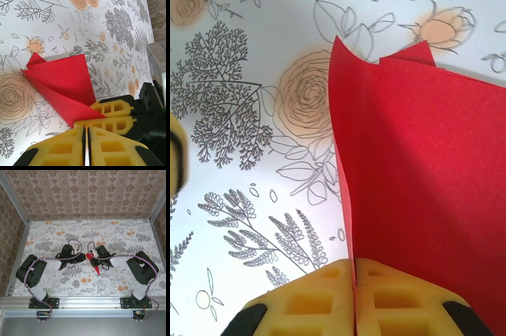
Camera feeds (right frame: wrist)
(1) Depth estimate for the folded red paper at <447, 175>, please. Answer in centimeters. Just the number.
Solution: 8.9
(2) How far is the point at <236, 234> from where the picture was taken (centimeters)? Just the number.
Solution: 12.2
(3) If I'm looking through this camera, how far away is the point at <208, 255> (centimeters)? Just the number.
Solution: 12.7
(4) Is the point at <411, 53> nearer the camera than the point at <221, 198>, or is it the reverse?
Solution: point at <411, 53>
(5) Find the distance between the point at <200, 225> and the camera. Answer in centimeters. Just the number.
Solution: 13.1
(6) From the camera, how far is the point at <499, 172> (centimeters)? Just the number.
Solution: 8.3
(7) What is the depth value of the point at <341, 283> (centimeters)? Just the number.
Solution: 7.3
